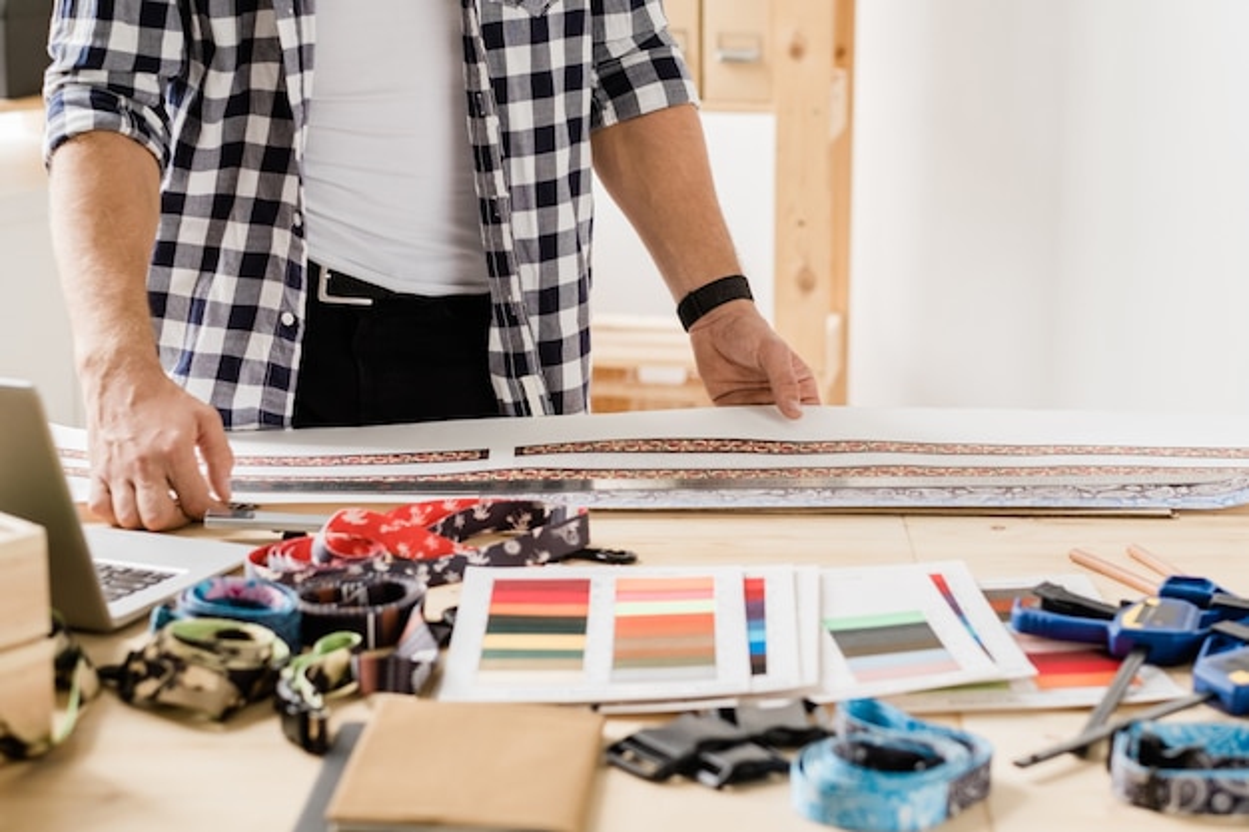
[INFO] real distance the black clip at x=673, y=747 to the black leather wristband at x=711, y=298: 0.95 metres
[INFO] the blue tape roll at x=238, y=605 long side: 0.09 metres
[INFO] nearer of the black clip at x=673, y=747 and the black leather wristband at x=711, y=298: the black clip
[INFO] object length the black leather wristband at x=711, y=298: 0.07 metres
